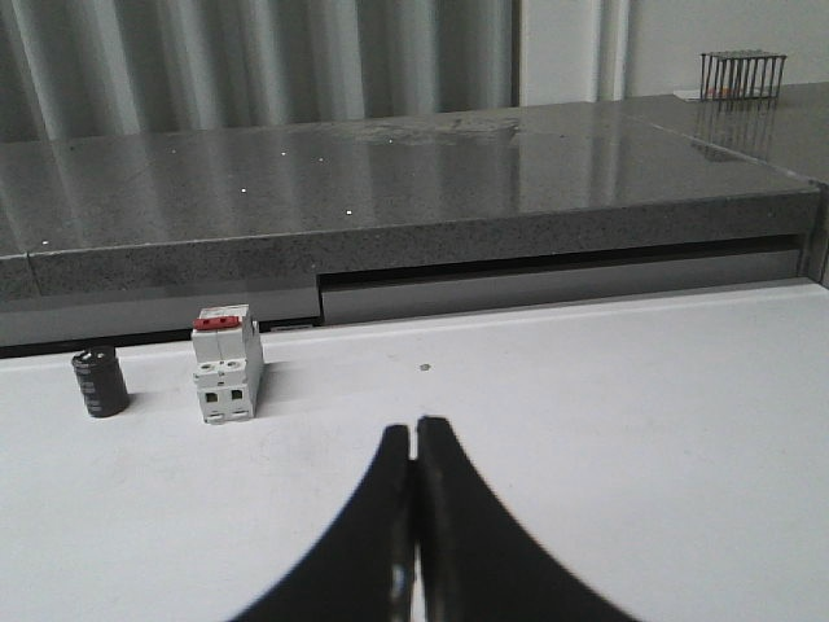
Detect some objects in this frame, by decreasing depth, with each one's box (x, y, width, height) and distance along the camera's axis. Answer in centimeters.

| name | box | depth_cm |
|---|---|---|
| black wire rack | [699, 49, 87, 52] | 101.7 |
| black cylinder | [73, 346, 57, 71] | 46.8 |

